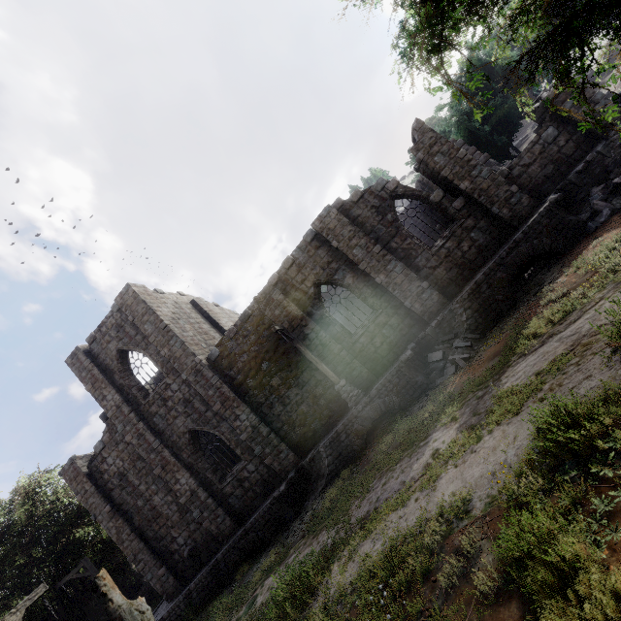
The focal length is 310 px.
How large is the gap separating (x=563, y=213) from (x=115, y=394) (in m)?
21.9

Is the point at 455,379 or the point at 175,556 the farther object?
the point at 175,556

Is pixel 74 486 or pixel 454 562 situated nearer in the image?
pixel 454 562

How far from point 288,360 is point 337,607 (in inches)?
385

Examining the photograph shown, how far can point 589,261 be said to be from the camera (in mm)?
9000

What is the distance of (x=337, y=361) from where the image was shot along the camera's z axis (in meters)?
14.4

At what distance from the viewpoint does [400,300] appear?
1391 cm

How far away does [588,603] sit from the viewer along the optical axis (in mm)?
3121

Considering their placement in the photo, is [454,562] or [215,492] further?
[215,492]

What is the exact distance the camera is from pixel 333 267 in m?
14.8

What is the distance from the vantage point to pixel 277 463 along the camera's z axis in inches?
584

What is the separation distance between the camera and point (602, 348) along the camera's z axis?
18.5 ft

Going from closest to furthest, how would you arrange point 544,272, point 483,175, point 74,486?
point 544,272
point 483,175
point 74,486

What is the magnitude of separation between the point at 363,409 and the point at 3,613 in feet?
67.9

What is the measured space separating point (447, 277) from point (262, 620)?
1327 cm

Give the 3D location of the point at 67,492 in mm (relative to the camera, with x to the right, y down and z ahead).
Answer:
(-15375, 11508, 19641)

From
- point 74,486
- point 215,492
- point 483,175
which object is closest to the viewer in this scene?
point 483,175

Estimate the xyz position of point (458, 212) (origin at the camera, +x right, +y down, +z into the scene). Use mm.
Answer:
(6571, -4331, 13789)

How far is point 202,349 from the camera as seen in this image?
16672 mm

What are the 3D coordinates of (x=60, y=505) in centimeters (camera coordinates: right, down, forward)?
(-1505, 1172, 1870)

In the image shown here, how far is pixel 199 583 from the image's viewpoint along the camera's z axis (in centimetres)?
1380

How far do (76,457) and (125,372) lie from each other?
5.65 m

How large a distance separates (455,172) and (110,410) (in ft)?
68.1
